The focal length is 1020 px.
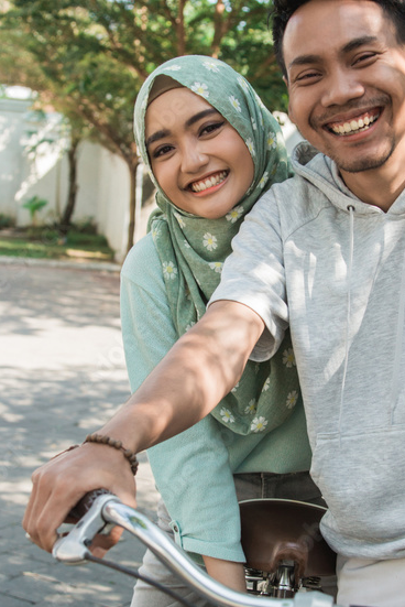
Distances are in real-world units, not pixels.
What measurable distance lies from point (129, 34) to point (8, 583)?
1300 centimetres

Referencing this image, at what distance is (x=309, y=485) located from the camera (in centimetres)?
243

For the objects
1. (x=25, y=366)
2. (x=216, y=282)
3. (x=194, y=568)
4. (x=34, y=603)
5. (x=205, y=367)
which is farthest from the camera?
(x=25, y=366)

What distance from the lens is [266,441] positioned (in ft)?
7.79

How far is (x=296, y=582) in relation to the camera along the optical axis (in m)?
2.04

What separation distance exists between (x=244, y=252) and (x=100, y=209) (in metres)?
26.1

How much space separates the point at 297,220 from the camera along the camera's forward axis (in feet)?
7.19

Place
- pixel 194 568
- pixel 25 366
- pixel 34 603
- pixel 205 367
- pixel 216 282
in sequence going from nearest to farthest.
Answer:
pixel 194 568 < pixel 205 367 < pixel 216 282 < pixel 34 603 < pixel 25 366

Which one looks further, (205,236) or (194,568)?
(205,236)

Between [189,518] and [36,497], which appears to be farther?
[189,518]

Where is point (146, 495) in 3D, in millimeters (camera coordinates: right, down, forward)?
(-329, 1135, 6020)

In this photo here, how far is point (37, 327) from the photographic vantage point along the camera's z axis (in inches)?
476

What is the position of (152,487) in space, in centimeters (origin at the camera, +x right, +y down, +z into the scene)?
(-30, 112, 618)

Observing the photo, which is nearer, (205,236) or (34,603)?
(205,236)

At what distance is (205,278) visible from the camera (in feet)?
7.80

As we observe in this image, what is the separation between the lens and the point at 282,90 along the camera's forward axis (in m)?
14.4

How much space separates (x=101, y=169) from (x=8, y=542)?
23746 millimetres

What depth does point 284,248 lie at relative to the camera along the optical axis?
2.15 metres

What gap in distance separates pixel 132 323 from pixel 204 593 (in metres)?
1.09

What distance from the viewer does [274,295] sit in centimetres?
207

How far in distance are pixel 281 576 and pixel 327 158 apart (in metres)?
0.93

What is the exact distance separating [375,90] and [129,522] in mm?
1203

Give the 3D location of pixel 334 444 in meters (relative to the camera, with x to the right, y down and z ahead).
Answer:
(0.26, 0.28, 2.01)
